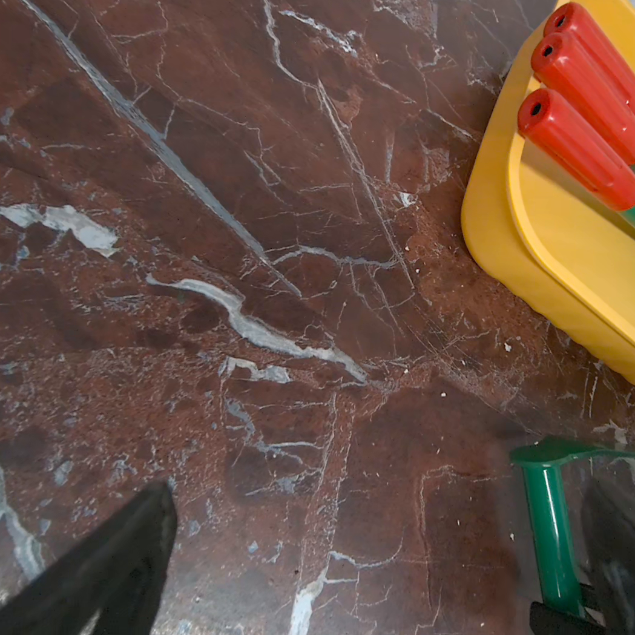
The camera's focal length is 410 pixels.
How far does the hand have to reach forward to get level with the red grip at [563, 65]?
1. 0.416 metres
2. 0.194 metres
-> 2
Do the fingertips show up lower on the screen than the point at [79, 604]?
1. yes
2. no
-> 2
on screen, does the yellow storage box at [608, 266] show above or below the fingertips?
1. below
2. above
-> 2
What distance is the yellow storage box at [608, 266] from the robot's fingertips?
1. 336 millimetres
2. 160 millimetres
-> 1
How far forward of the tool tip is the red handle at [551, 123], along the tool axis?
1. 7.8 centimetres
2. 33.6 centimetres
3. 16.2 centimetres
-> 3
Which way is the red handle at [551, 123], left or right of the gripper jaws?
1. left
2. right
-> 2
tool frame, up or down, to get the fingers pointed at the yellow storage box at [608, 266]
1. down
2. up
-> 1
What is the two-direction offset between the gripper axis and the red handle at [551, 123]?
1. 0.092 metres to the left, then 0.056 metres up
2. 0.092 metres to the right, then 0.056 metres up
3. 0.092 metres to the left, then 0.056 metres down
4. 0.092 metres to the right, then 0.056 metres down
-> 2
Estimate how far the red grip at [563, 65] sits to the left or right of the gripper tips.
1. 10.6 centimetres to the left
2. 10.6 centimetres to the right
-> 2
